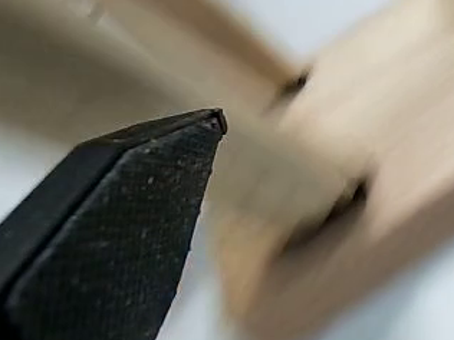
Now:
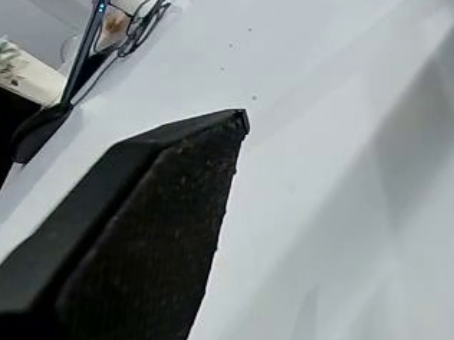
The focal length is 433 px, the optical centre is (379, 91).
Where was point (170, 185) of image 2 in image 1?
on the gripper
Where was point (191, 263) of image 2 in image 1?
on the gripper
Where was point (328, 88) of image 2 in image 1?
hidden
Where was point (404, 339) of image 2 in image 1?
out of view
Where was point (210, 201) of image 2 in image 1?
on the gripper
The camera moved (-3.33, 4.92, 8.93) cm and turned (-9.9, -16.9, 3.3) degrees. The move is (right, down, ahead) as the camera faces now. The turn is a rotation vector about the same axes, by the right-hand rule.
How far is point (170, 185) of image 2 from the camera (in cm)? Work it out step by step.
Match in image 1: it moves with the camera, so can't triangulate
Depth by eye ≈ 7.0 cm
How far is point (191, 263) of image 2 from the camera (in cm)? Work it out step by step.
Match in image 1: it moves with the camera, so can't triangulate
Depth by eye ≈ 7.5 cm
